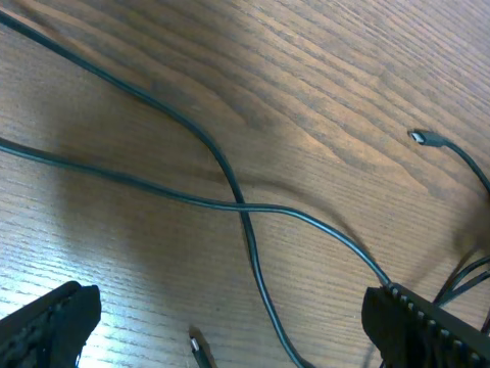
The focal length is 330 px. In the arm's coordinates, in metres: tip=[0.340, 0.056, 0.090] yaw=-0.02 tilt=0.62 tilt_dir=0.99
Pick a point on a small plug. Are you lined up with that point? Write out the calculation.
Small plug: pixel (428, 138)
Where the gripper would land if it went straight down: (168, 252)
Error right in the picture ≈ 0.200 m
Error up in the picture ≈ 0.081 m
Picture right, in the arm's axes = (cos(yaw), sin(yaw)) = (cos(-0.02), sin(-0.02)) = (1.000, -0.020)
Picture up, in the arm's axes = (-sin(yaw), cos(yaw)) = (0.020, 1.000)
Move = error right · picture right + error up · picture up = 0.200 · (1.000, -0.020) + 0.081 · (0.020, 1.000) = (0.202, 0.077) m
Target = tip + move = (0.340, 0.056) + (0.202, 0.077) = (0.542, 0.133) m
Distance to move = √(0.202² + 0.077²) = 0.216 m
Lined up (within 0.02 m)? 0.216 ≥ 0.02, so no
